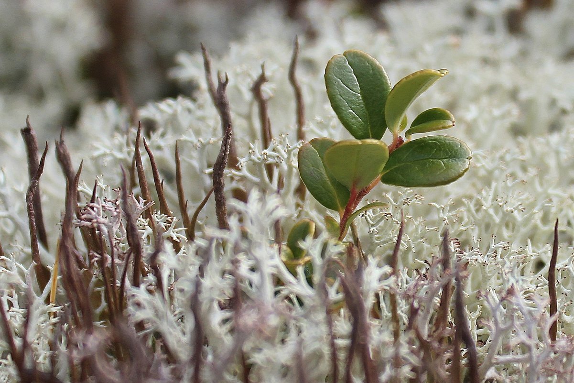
What's the grasp width for the green leaf at 358,93, in m? Tell me briefly.
Answer:
0.009 metres
how long the green leaf at 358,93 in real life
Give it in m. Answer in a sentence.
Answer:
It comes to about 0.013 metres.
Find the distance between the red plant stem at 354,204 and the green leaf at 358,93. Give it in m. Tell me briefly.
Answer:
Straight line: 0.016 metres.
